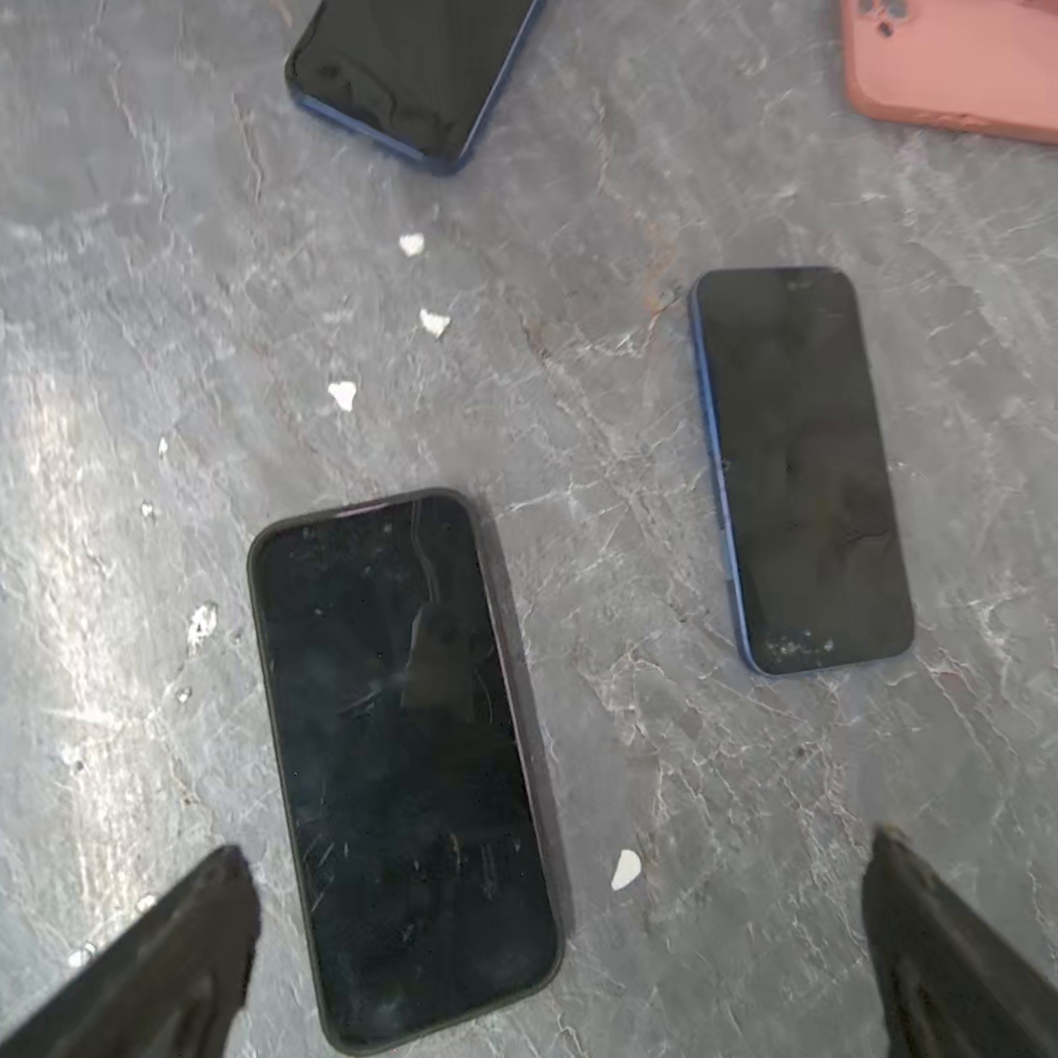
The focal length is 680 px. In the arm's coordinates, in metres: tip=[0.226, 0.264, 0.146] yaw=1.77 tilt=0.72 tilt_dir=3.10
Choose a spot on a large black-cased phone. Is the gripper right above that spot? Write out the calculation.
Large black-cased phone: pixel (403, 765)
Spot straight below the gripper: (464, 764)
Offset right in the image ≈ -0.019 m
Offset up in the image ≈ 0.001 m
Image right, in the arm's axes = (cos(yaw), sin(yaw)) = (cos(1.77), sin(1.77)) = (-0.198, 0.980)
Image up, in the arm's axes = (-sin(yaw), cos(yaw)) = (-0.980, -0.198)
Move = offset right * image right + offset up * image up = -0.019 * (-0.198, 0.980) + 0.001 * (-0.980, -0.198) = (0.003, -0.019) m
Target = tip + move = (0.226, 0.264) + (0.003, -0.019) = (0.229, 0.245) m
Length of the move = sqrt(0.003^2 + (-0.019)^2) = 0.019 m
Lined up (within 0.02 m)? 0.019 < 0.02, so yes
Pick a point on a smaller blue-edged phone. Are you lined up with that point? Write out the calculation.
Smaller blue-edged phone: pixel (801, 468)
Spot straight below the gripper: (464, 764)
Offset right in the image ≈ 0.125 m
Offset up in the image ≈ 0.097 m
Image right, in the arm's axes = (cos(yaw), sin(yaw)) = (cos(1.77), sin(1.77)) = (-0.198, 0.980)
Image up, in the arm's axes = (-sin(yaw), cos(yaw)) = (-0.980, -0.198)
Move = offset right * image right + offset up * image up = 0.125 * (-0.198, 0.980) + 0.097 * (-0.980, -0.198) = (-0.120, 0.103) m
Target = tip + move = (0.226, 0.264) + (-0.120, 0.103) = (0.106, 0.367) m
Length of the move = sqrt((-0.120)^2 + 0.103^2) = 0.158 m
Lined up (within 0.02 m)? 0.158 >= 0.02, so no
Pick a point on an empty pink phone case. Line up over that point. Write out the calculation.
Empty pink phone case: pixel (984, 49)
Spot straight below the gripper: (464, 764)
Offset right in the image ≈ 0.242 m
Offset up in the image ≈ 0.298 m
Image right, in the arm's axes = (cos(yaw), sin(yaw)) = (cos(1.77), sin(1.77)) = (-0.198, 0.980)
Image up, in the arm's axes = (-sin(yaw), cos(yaw)) = (-0.980, -0.198)
Move = offset right * image right + offset up * image up = 0.242 * (-0.198, 0.980) + 0.298 * (-0.980, -0.198) = (-0.340, 0.178) m
Target = tip + move = (0.226, 0.264) + (-0.340, 0.178) = (-0.114, 0.442) m
Length of the move = sqrt((-0.340)^2 + 0.178^2) = 0.384 m
Lined up already (within 0.02 m)? 0.384 >= 0.02, so no
